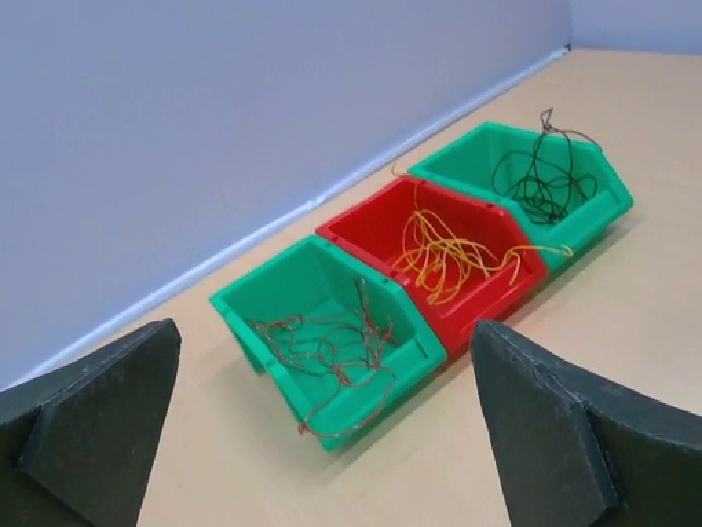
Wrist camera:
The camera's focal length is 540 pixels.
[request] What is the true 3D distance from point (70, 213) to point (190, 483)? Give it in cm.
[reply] 33.9 centimetres.
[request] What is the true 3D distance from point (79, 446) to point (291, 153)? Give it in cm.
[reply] 65.3 centimetres.
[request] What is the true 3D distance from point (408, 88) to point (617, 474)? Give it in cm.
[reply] 77.0 centimetres.
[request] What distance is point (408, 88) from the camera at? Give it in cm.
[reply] 78.8 centimetres.
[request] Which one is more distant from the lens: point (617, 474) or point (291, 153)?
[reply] Point (291, 153).
